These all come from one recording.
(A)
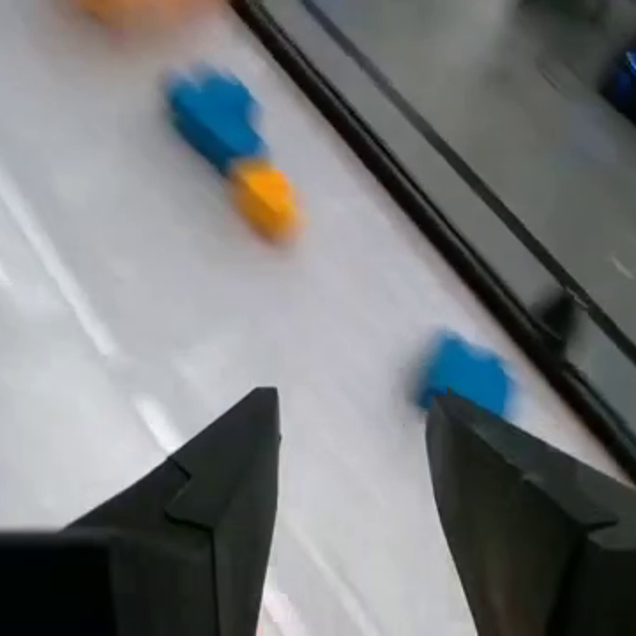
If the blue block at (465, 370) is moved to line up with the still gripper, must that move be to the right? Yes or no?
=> no
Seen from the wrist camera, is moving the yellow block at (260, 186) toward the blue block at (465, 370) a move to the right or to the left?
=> right
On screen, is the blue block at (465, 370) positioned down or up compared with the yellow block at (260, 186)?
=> down
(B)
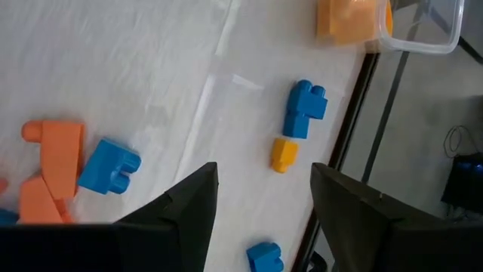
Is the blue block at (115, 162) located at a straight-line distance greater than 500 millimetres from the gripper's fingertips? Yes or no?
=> no
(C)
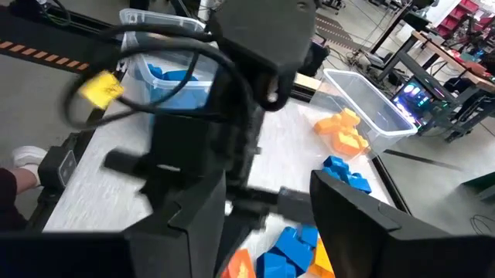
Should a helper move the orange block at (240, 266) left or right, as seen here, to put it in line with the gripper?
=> right
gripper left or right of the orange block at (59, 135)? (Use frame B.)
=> right
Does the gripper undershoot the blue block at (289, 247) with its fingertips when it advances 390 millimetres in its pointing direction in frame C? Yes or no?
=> no
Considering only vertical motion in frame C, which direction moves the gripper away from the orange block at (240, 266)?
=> up
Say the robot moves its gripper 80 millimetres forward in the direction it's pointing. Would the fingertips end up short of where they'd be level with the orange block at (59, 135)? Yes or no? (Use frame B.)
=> yes
